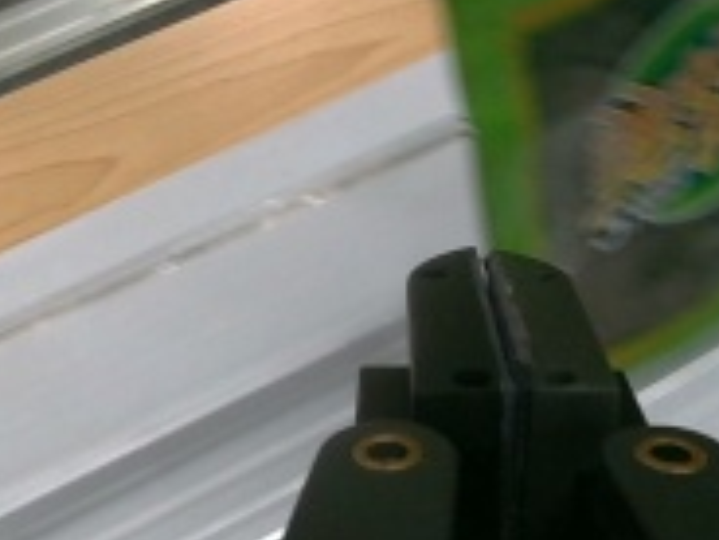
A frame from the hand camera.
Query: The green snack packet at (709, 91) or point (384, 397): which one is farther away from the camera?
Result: The more distant is the green snack packet at (709, 91).
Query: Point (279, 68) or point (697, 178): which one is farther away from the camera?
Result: The more distant is point (279, 68).
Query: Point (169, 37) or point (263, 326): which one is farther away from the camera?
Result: The more distant is point (169, 37).
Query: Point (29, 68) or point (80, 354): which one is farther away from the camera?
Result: The more distant is point (29, 68).
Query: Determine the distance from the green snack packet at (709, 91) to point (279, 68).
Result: They're about 6.7 inches apart.
